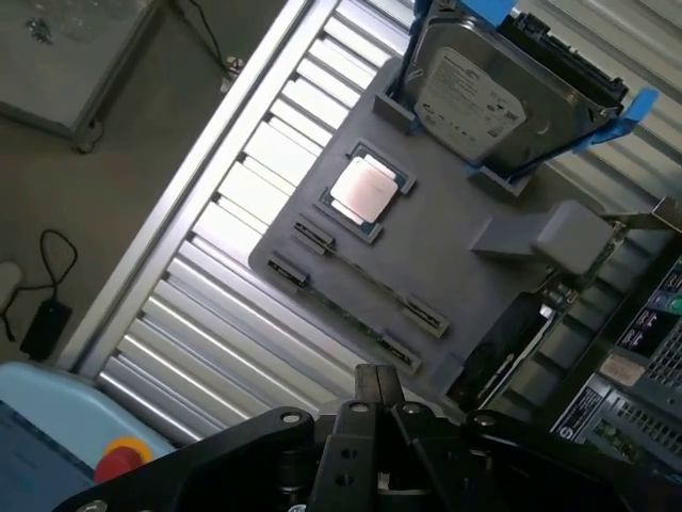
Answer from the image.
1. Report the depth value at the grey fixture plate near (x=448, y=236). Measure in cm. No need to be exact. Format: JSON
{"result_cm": 34}
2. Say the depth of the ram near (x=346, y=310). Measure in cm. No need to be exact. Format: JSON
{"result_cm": 34}
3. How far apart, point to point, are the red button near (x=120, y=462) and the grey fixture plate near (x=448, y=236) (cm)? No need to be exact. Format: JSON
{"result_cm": 30}
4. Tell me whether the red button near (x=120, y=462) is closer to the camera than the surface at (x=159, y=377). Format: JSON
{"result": true}
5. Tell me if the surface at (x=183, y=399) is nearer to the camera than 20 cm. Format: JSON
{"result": false}
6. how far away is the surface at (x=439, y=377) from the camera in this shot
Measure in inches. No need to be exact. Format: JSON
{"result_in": 13}
